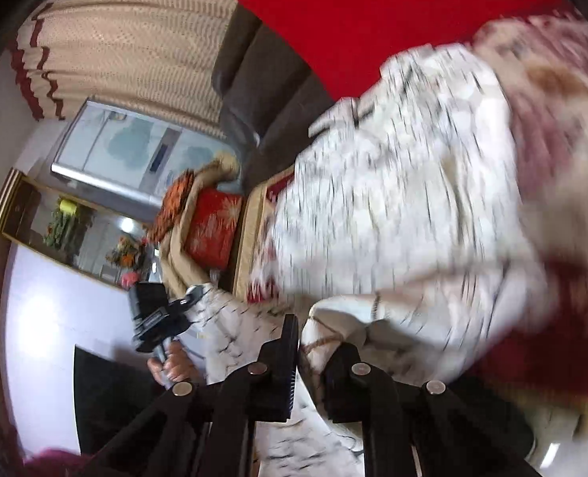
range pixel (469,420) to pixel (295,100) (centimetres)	69.8
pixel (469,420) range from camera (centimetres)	4.4
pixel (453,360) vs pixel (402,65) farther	pixel (402,65)
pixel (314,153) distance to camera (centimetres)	44.4
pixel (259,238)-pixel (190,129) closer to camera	pixel (259,238)
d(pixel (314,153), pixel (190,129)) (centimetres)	108.5
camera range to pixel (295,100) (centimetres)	58.9
